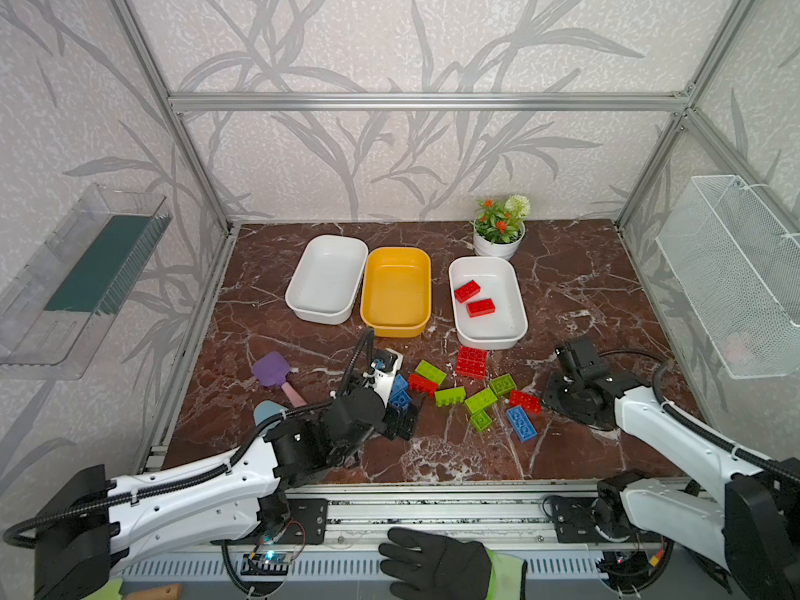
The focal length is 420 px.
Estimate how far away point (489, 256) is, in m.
1.070
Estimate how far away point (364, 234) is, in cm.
121.7
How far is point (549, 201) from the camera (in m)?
1.224
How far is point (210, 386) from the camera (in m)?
0.918
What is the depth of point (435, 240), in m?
1.193
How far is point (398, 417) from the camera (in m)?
0.670
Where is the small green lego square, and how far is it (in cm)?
(481, 420), 85.1 cm
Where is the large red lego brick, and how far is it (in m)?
(470, 363), 0.942 m
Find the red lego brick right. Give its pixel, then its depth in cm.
(463, 294), 103.9 cm
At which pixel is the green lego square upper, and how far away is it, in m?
(503, 384), 0.901 m
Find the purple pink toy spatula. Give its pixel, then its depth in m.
(270, 369), 0.940 m
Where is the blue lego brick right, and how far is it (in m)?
(519, 419), 0.854 m
